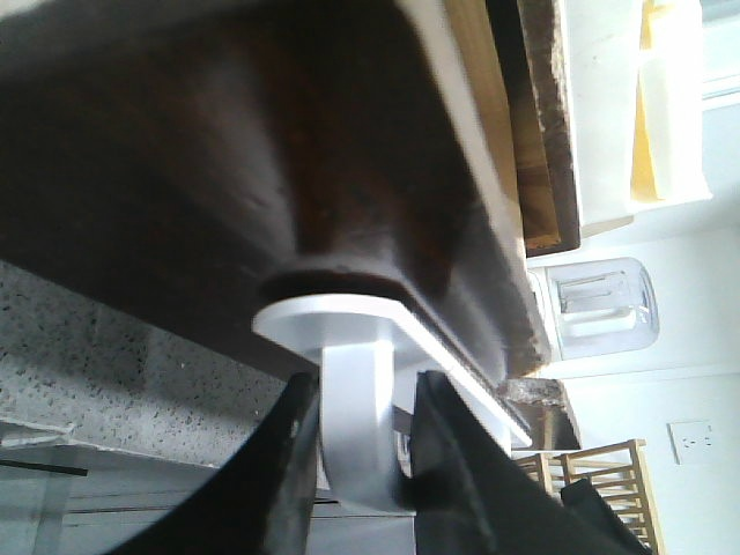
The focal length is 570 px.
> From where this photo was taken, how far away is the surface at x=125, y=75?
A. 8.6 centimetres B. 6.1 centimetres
B
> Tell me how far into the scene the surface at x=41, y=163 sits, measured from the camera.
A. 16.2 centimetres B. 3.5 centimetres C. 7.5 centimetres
C
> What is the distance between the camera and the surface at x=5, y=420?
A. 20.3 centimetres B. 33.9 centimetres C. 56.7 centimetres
A
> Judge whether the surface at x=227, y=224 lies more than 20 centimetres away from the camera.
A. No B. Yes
A
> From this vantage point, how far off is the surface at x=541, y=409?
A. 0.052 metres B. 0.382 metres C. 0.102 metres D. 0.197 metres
D
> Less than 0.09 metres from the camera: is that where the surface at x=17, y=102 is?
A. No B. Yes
B
